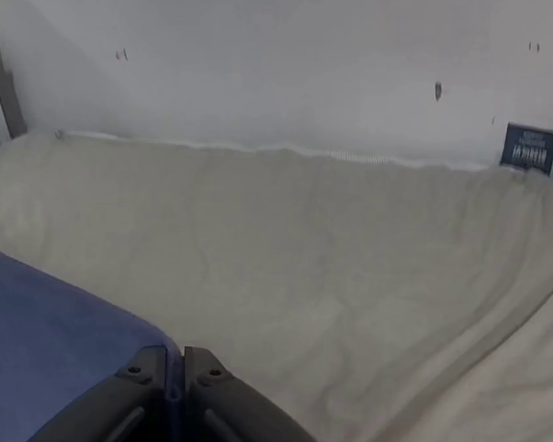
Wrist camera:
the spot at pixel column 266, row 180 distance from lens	83.4 cm
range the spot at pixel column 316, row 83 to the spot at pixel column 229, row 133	32.0 cm
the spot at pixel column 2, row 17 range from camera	103.9 cm
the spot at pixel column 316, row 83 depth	97.9 cm
